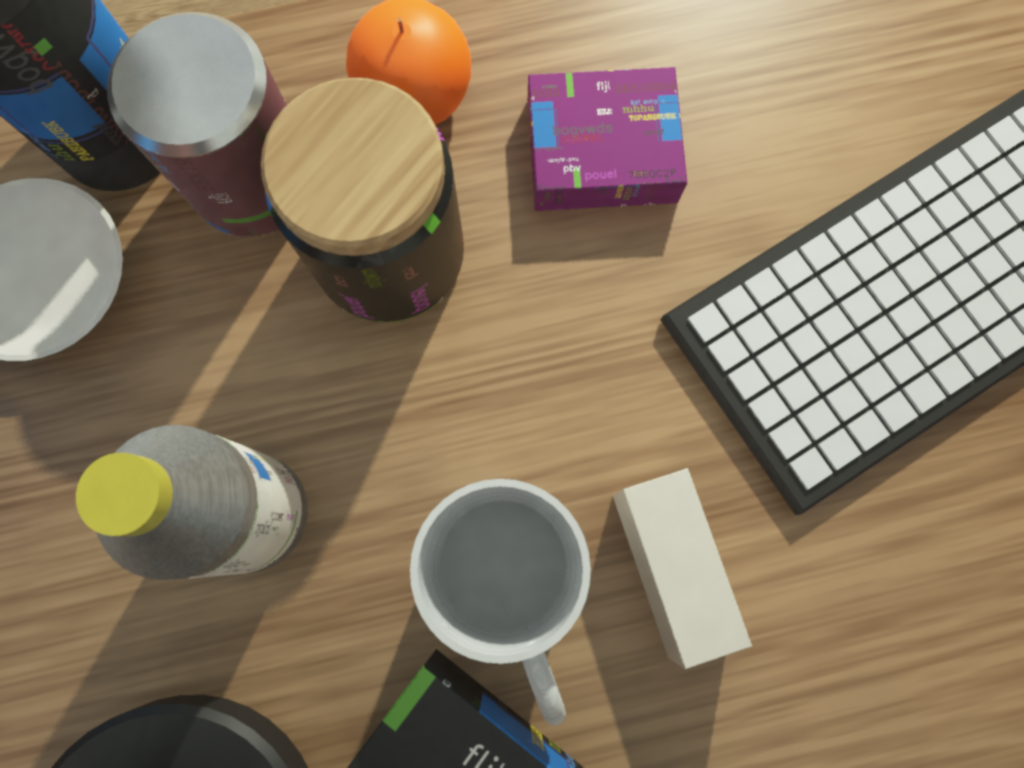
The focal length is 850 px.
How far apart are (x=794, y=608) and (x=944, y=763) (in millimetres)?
106

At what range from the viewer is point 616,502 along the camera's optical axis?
1.504 feet

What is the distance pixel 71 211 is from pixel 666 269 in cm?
34.2

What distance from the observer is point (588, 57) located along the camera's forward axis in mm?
516

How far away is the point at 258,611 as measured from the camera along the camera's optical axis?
0.453 metres

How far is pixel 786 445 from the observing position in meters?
0.453

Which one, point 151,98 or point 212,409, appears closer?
point 151,98

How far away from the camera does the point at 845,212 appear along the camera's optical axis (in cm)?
48.2

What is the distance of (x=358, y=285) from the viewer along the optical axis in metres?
0.412

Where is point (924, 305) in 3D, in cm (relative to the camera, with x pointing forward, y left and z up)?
(46.9, -22.8, 4.3)

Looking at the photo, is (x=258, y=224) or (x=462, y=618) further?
(x=258, y=224)

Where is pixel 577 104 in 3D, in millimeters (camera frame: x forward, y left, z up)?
(478, -37, 157)

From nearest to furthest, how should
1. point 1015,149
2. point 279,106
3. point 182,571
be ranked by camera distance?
point 182,571
point 279,106
point 1015,149

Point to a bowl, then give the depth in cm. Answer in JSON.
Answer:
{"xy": [53, 266], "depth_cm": 48.6}

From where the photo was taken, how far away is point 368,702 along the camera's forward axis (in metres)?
0.444

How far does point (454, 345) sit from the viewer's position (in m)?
0.481

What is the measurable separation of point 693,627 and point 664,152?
25.4 cm

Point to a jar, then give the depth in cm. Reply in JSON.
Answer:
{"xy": [366, 197], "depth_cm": 37.1}

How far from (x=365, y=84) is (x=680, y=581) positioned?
0.275m
